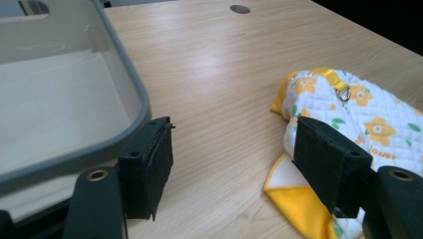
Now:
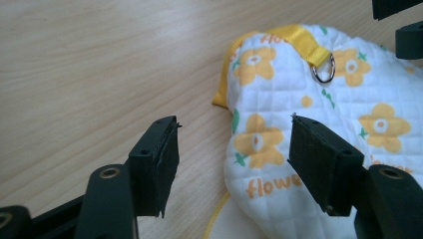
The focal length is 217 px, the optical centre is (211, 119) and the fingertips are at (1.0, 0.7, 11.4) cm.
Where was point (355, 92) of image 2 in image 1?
[362, 109]
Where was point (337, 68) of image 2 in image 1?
[352, 94]
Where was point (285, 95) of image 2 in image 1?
[321, 102]
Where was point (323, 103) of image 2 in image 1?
[342, 110]
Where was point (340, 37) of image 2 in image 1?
[354, 78]
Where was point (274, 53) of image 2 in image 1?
[316, 80]
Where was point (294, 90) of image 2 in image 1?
[326, 100]
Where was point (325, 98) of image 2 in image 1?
[344, 108]
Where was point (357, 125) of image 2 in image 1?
[363, 128]
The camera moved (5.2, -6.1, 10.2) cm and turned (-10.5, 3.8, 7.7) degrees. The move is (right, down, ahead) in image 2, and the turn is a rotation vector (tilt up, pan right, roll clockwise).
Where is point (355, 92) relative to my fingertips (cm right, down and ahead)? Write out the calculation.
Same point in image 1: (362, 109)
Lens distortion: small
Without the rotation = (362, 109) rotated by (10.5, -3.8, -7.7) degrees = (341, 50)
Parallax in y = 50 - 92 = -42 px
Pixels from centre = 50 - 119 = -69 px
Depth = (focal length * move down - pixels from centre * move ahead) / parallax = (217 * (-6.1) - (-69) * 10.2) / (-42) = (-1323.7 - (-703.8)) / (-42) = -619.9 / (-42) = 14.8 cm
Right of the camera = (x - centre x) * depth / focal length = (355 - 211) * 14.8 / 217 = 9.8 cm
Down from the camera = (y - centre y) * depth / focal length = (92 - 119) * 14.8 / 217 = -1.8 cm
From the fingertips = (right, down, depth) - fingertips = (9.8, -1.8, 14.8) - (1.0, 0.7, 11.4) = (8.8, -2.5, 3.4) cm
Between the fingers? no
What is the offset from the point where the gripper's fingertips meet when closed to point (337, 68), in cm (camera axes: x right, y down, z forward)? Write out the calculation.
Same point in image 1: (352, 94)
Lens distortion: small
Without the rotation = (352, 94) rotated by (10.5, -3.8, -7.7) degrees = (331, 36)
Parallax in y = 36 - 68 = -32 px
Pixels from centre = 36 - 119 = -83 px
Depth = (focal length * move down - pixels from centre * move ahead) / parallax = (217 * (-6.1) - (-83) * 10.2) / (-32) = (-1323.7 - (-846.6)) / (-32) = -477.1 / (-32) = 14.9 cm
Right of the camera = (x - centre x) * depth / focal length = (337 - 211) * 14.9 / 217 = 8.7 cm
Down from the camera = (y - centre y) * depth / focal length = (68 - 119) * 14.9 / 217 = -3.5 cm
From the fingertips = (right, down, depth) - fingertips = (8.7, -3.5, 14.9) - (1.0, 0.7, 11.4) = (7.7, -4.2, 3.5) cm
Between the fingers? no
